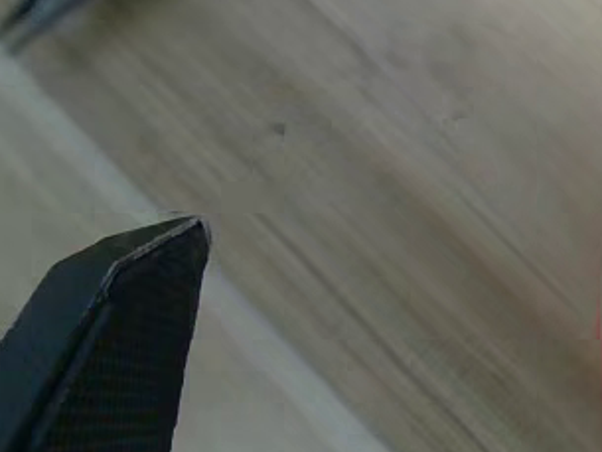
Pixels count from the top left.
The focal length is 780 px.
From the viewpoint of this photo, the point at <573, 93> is 144 mm away.
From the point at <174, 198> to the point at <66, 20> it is 47 mm.
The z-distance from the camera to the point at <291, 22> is 161 mm.
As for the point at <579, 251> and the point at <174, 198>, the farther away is the point at <174, 198>.
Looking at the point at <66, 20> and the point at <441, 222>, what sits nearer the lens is the point at <441, 222>.
